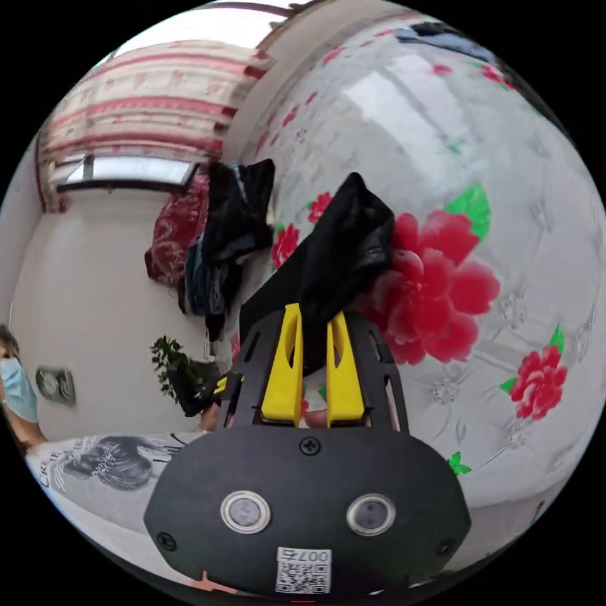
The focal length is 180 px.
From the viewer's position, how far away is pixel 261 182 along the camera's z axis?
51.5 cm

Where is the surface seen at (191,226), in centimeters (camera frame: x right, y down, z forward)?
(-85.2, -63.3, 110.8)

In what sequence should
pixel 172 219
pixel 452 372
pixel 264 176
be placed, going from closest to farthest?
pixel 452 372 < pixel 264 176 < pixel 172 219

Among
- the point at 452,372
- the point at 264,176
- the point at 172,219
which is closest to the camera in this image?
the point at 452,372

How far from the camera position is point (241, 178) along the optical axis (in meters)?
0.484

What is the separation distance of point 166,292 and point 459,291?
1802mm

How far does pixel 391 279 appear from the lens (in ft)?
0.759

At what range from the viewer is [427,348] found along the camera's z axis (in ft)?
0.604

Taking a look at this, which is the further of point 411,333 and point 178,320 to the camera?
point 178,320

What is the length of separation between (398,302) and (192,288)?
2.662 ft

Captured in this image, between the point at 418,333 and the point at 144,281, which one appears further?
the point at 144,281

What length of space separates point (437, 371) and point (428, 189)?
0.243 metres

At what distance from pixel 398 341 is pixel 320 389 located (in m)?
0.184

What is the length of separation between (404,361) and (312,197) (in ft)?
1.348

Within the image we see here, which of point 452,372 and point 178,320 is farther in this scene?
point 178,320

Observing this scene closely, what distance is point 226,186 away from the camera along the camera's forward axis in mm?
477

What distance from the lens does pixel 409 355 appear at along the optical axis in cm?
20.3

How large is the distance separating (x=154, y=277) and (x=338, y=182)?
5.404 feet

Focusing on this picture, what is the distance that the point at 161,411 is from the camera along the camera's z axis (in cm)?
102.8

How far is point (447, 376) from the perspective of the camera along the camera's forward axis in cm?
15.8

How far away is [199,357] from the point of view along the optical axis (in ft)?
4.413

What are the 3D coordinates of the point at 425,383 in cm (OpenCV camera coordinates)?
(15.4, 9.3, 18.0)

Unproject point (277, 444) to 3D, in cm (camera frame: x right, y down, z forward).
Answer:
(-0.8, 4.2, 4.5)
